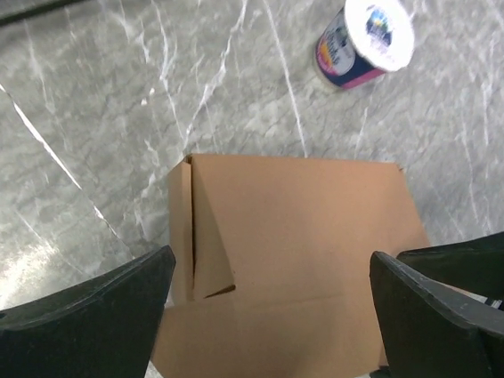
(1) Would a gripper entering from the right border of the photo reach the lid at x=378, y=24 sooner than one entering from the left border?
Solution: Yes
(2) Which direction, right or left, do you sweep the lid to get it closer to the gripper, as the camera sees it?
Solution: Left
